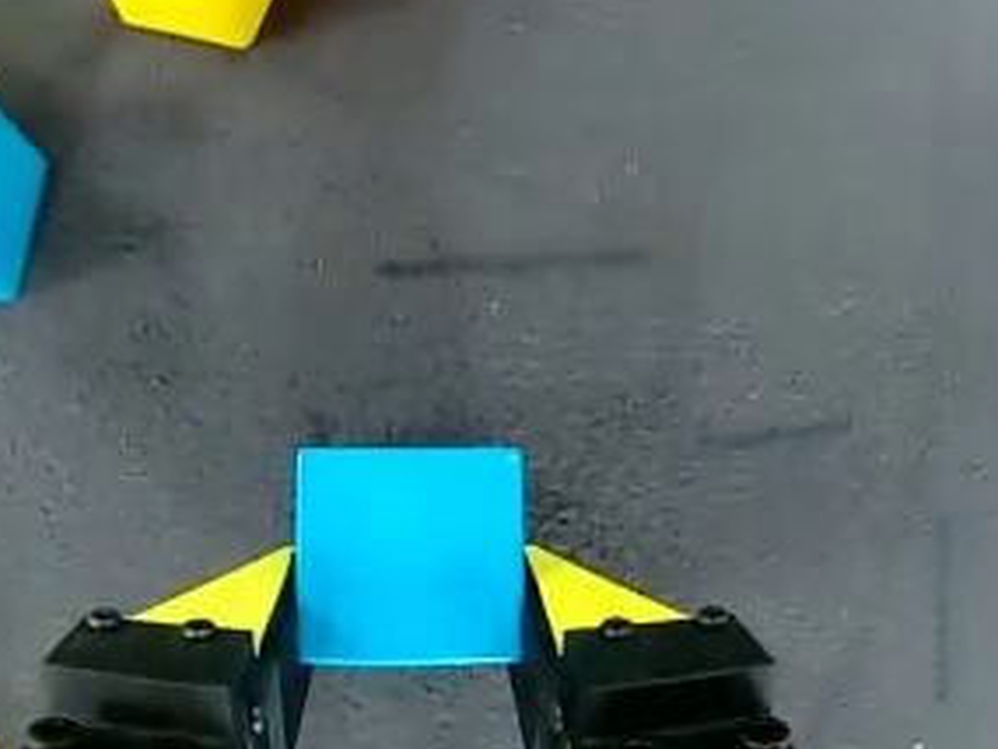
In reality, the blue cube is 3.0 centimetres wide.
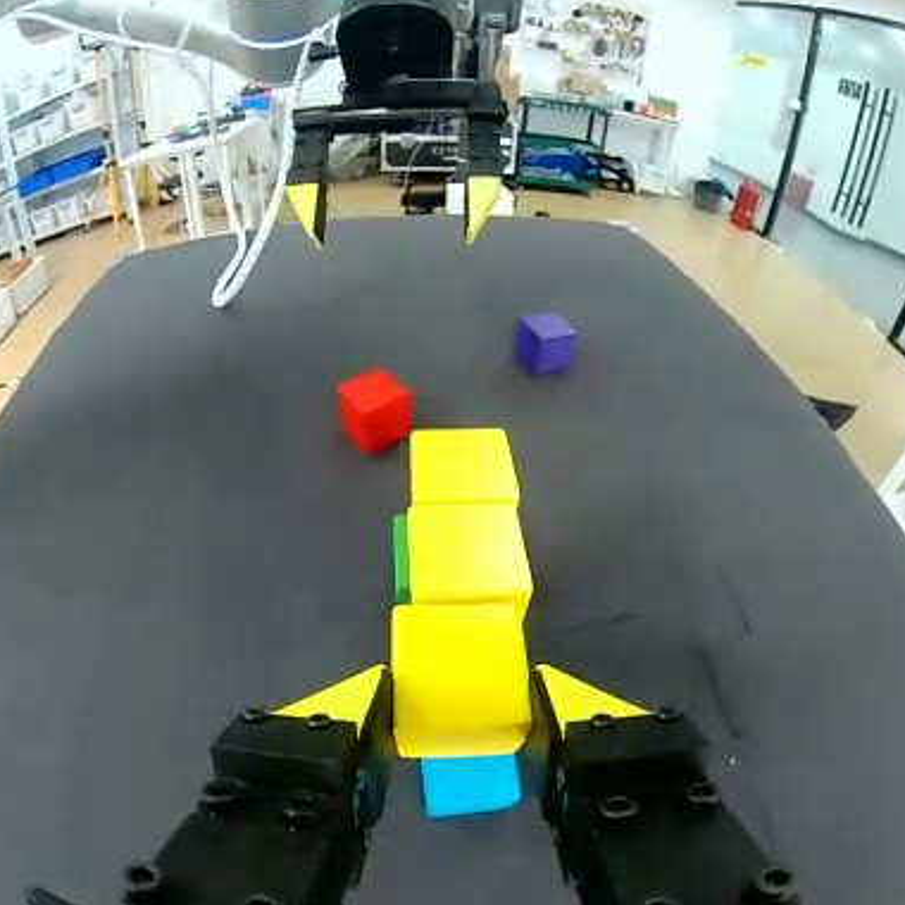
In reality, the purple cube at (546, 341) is 4.1 centimetres wide.
